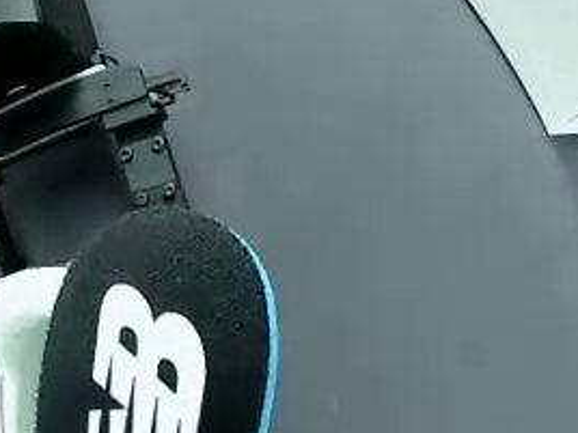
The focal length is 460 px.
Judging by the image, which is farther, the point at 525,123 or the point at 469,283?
the point at 525,123

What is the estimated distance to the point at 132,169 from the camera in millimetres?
180

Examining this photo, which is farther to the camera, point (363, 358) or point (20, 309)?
point (363, 358)

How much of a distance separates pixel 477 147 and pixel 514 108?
0.204 feet

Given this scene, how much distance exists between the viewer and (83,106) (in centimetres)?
16.6

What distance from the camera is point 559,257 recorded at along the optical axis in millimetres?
277

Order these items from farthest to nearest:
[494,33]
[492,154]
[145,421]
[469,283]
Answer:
[494,33], [492,154], [469,283], [145,421]

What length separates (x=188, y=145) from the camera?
25.9 centimetres

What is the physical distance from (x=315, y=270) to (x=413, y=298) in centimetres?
5.8

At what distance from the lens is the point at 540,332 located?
0.26 meters

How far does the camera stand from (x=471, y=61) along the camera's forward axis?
32.2 centimetres

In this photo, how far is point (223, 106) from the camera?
271 millimetres

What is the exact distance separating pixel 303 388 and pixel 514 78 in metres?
0.29

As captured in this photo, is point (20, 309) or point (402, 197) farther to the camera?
point (402, 197)

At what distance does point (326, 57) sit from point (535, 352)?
0.757 ft

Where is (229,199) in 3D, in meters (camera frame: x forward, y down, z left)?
(0.250, -0.010, 0.032)

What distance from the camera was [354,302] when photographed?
0.24 metres

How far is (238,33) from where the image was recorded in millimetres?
295

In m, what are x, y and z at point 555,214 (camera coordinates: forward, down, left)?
(0.288, -0.015, -0.191)

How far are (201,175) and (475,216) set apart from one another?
6.62 inches

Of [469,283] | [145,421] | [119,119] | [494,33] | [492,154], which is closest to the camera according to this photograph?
[145,421]

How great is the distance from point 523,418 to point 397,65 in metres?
0.24

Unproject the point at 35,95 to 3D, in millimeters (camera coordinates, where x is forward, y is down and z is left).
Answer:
(163, -57, 99)
